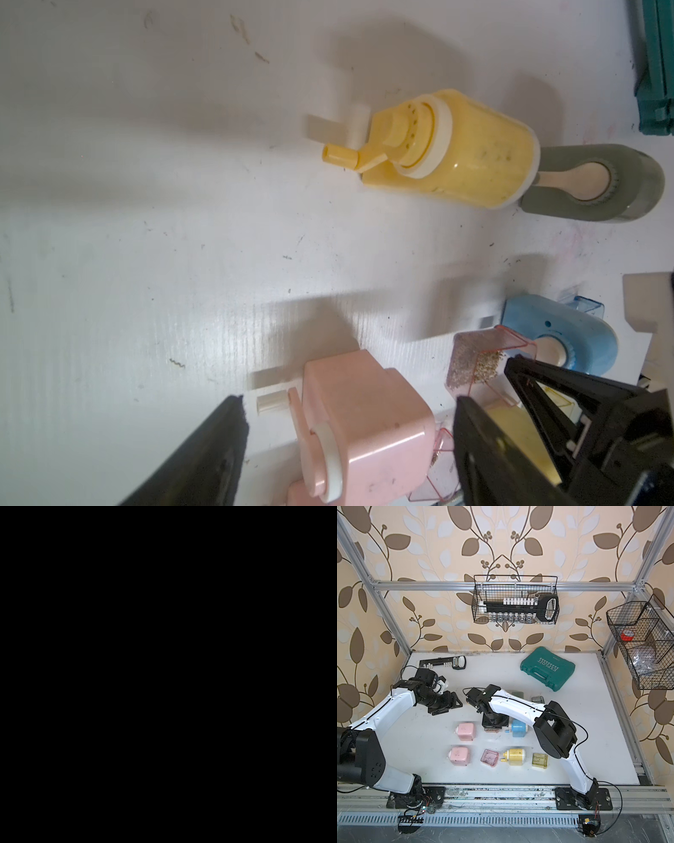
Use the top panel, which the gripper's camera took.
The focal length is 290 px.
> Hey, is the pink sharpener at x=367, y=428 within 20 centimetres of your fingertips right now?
Yes.
